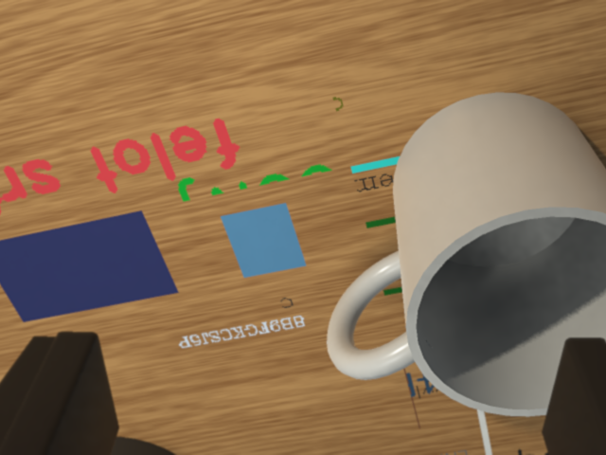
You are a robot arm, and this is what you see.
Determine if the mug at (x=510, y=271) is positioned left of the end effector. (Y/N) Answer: N
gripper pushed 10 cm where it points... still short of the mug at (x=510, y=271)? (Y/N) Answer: Y
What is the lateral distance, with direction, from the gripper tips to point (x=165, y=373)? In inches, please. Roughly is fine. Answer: Left: 3 in
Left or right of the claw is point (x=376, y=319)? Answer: Right
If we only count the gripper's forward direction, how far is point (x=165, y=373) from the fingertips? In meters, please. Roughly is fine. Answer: 0.15 m
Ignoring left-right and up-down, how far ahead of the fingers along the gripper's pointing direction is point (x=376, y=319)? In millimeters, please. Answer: 152 mm
